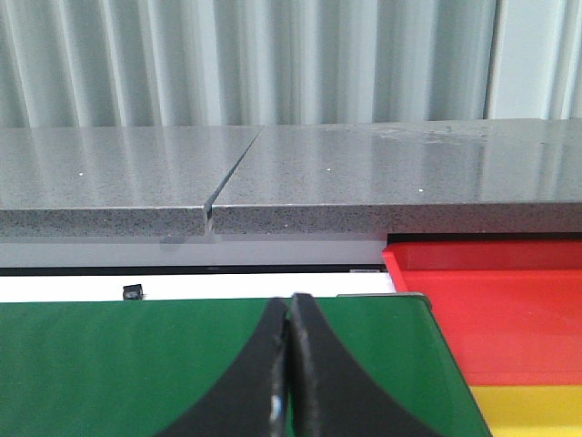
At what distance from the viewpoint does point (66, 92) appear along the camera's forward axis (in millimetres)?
1136

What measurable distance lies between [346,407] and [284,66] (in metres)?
1.100

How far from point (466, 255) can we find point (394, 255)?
0.087m

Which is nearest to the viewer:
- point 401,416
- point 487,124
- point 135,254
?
point 401,416

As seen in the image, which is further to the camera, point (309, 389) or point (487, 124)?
point (487, 124)

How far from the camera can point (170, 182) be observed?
2.096 feet

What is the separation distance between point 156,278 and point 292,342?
0.513m

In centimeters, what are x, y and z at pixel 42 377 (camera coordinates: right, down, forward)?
(-16.5, 11.3, 30.3)

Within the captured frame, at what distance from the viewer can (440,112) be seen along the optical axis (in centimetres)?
109.6

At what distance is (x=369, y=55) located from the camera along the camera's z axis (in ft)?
3.437

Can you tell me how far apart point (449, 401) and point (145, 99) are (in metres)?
1.052

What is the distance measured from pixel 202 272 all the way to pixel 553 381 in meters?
0.400

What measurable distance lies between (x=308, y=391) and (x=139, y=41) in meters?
1.157

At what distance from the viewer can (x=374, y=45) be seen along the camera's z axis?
104.1cm

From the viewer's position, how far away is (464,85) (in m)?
1.064

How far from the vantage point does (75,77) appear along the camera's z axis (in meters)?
1.098

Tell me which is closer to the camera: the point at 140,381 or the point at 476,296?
the point at 140,381

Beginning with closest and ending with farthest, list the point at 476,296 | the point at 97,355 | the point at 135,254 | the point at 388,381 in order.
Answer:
the point at 388,381, the point at 97,355, the point at 476,296, the point at 135,254

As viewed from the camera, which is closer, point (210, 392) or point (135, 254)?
point (210, 392)

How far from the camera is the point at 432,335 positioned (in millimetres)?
333

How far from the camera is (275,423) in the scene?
63 millimetres

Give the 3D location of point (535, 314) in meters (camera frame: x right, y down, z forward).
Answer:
(0.256, 0.110, 0.468)

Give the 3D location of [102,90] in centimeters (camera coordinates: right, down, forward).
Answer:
(-46.5, -29.4, 113.0)
